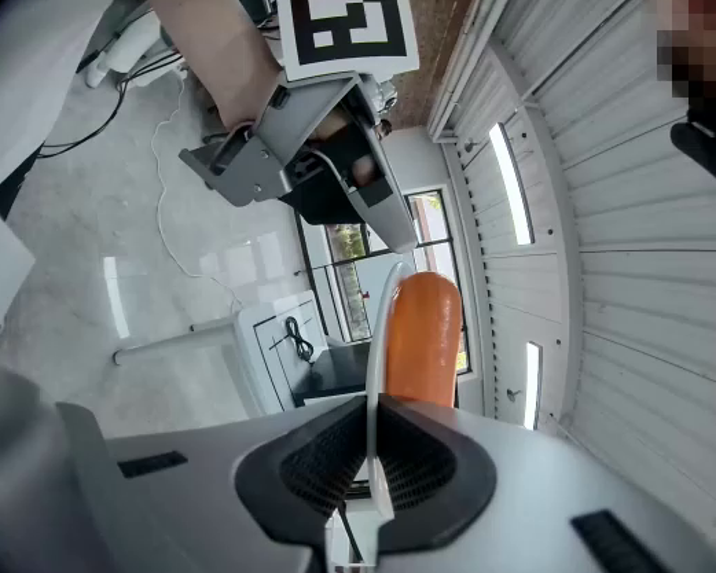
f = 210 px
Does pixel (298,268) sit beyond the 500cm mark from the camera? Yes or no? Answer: no
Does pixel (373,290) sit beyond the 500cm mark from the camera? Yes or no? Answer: no
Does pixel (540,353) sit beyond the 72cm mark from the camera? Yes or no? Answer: yes
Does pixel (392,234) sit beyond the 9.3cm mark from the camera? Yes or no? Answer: yes
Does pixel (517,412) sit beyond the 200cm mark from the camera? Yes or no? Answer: yes
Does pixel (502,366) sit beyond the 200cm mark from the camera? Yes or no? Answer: yes
